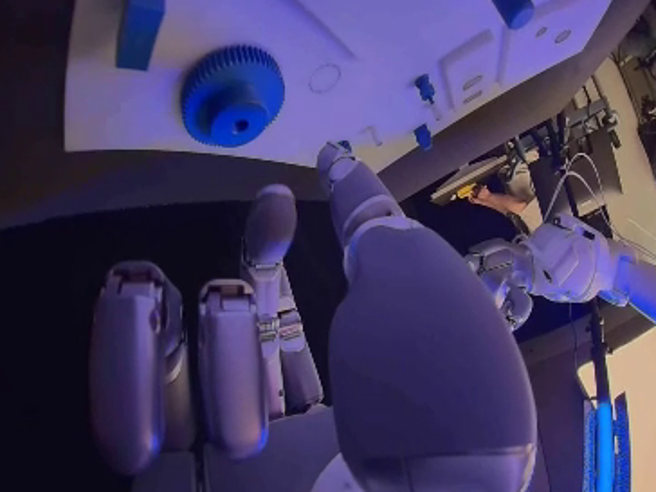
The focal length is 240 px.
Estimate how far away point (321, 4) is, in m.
0.082
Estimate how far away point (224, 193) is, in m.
0.247
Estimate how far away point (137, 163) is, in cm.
13.2
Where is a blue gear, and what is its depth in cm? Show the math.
Position in the image: (229, 98)
Edges: (233, 47), (233, 146)
Size in pixels = 146 - 47 = 99 px
Real size ≈ 4.5 cm
Distance from the camera = focal length · real size / size in pixels = 240 · 4.5 / 99 = 10.9 cm
